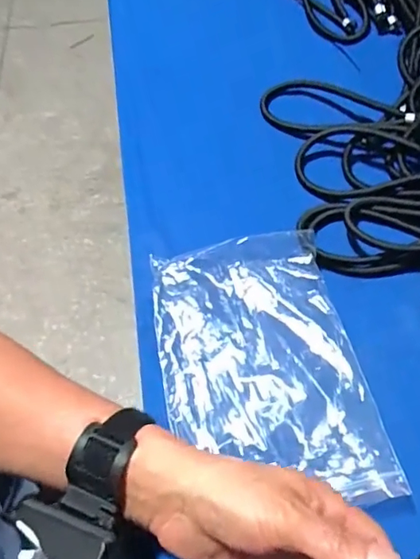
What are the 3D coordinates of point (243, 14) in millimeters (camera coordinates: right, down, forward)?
(61, -483, 934)

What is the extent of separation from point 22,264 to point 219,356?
1.09 metres

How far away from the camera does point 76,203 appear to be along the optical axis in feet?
4.91

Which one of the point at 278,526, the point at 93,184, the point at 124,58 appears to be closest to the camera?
the point at 278,526

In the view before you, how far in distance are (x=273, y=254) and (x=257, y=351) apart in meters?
0.09

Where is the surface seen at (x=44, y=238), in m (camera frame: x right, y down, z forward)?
(-0.452, -0.110, 1.426)

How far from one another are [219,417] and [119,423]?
0.10 m

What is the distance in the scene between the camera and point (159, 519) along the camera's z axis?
1.001 ft

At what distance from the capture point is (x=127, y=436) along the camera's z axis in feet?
1.05

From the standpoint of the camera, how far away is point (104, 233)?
1.44 metres

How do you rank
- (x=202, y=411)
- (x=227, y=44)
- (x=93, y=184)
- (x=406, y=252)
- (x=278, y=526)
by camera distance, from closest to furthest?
1. (x=278, y=526)
2. (x=202, y=411)
3. (x=406, y=252)
4. (x=227, y=44)
5. (x=93, y=184)

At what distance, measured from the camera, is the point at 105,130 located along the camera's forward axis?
1.63 meters

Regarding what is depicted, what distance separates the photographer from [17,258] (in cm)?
139.4

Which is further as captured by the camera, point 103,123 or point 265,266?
point 103,123

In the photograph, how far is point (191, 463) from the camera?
12.16 inches

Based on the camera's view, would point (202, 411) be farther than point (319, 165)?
No

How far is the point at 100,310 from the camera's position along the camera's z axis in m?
1.29

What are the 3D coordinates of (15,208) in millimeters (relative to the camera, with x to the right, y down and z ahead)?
(-547, -199, 1477)

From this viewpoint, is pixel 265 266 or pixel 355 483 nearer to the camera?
pixel 355 483

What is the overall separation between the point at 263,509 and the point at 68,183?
4.569ft

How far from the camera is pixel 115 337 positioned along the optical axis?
1306 mm

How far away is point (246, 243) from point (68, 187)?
3.872 feet

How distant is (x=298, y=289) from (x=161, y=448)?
196mm
